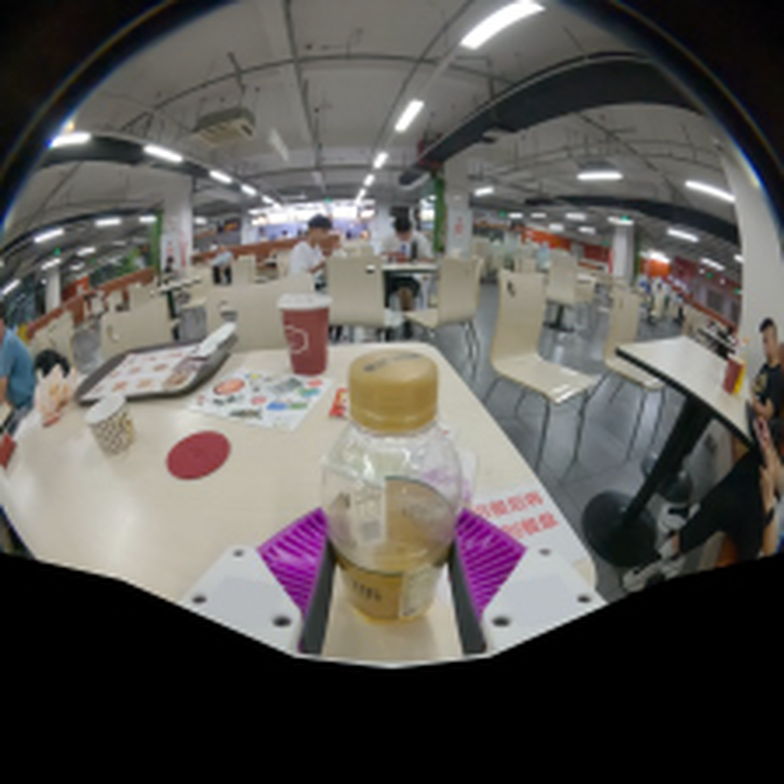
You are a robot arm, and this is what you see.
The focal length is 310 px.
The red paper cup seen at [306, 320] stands 0.124 meters high.
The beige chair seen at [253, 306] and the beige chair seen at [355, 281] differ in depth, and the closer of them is the beige chair seen at [253, 306].
